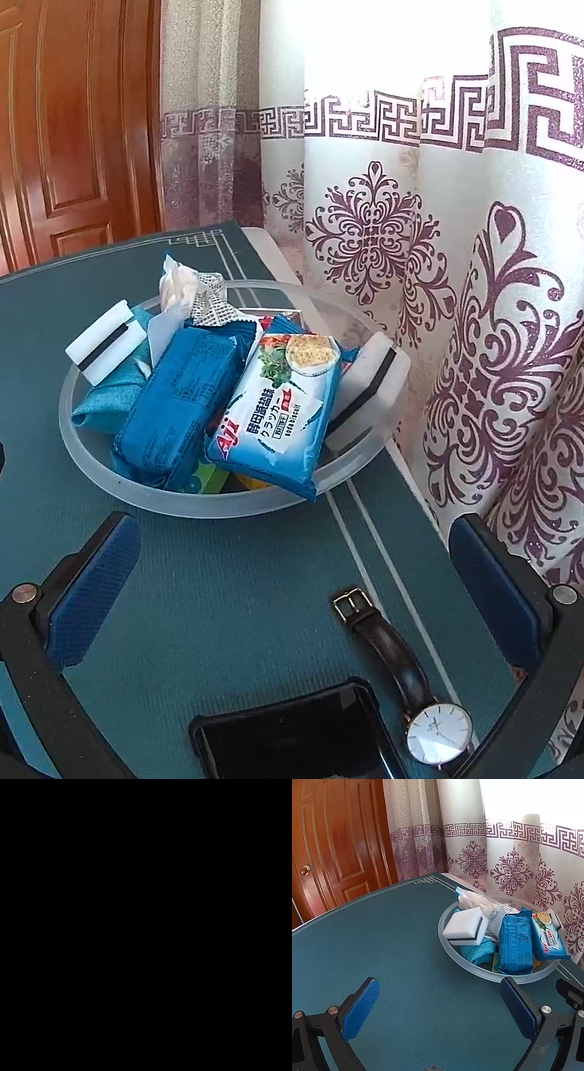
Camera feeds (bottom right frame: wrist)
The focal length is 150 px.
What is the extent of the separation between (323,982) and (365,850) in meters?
0.89

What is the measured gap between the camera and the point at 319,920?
40.5 cm

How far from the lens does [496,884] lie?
35.7cm

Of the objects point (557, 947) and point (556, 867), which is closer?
point (557, 947)

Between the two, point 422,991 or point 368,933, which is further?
point 368,933

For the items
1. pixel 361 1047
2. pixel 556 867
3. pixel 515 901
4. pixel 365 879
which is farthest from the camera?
pixel 365 879

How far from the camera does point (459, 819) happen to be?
406 mm

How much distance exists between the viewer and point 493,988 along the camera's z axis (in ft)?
0.59

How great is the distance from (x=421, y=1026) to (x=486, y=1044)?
0.268 feet

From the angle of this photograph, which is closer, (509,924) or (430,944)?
(509,924)

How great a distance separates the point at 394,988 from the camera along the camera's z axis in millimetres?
197

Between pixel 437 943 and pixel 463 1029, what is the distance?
155 millimetres

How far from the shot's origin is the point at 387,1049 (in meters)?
0.12

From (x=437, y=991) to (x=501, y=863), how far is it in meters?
0.32

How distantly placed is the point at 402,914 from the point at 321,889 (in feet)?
2.77

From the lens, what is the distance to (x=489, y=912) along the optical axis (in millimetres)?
208

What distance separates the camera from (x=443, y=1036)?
5.34 inches

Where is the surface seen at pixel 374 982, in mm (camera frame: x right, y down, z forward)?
(-49, 43, 100)

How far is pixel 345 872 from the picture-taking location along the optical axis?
2.639 feet

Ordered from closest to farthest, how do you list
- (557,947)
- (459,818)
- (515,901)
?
(557,947)
(515,901)
(459,818)

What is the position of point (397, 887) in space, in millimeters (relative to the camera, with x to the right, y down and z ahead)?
(-145, -137, 505)

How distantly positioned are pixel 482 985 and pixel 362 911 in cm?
38.2

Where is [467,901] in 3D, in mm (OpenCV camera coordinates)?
(52, -41, 255)
